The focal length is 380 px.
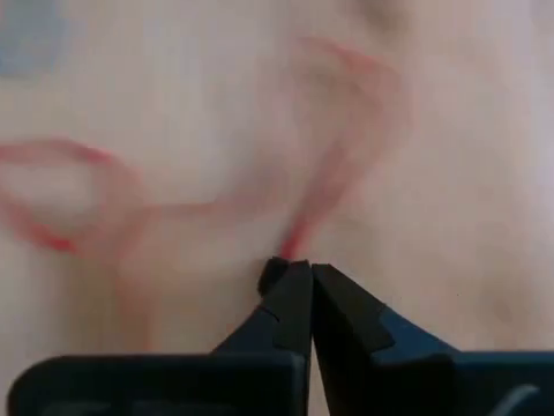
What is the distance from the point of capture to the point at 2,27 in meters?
0.100

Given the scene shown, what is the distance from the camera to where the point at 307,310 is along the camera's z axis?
73 millimetres

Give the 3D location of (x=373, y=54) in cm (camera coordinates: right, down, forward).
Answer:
(2.8, -4.4, 10.7)

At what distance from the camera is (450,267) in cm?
10.9

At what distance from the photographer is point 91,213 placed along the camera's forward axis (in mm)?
102

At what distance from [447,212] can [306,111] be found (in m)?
0.051

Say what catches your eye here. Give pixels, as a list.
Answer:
- red band [293, 240]

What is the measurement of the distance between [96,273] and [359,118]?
8.5 cm

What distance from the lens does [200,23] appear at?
10.4 centimetres

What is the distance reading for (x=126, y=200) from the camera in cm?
10.2

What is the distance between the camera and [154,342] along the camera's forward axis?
10.3cm

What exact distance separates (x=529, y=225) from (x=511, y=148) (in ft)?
0.079

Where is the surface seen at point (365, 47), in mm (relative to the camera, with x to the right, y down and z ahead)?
(26, -46, 107)

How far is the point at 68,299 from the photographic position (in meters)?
0.101

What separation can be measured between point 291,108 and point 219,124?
21mm
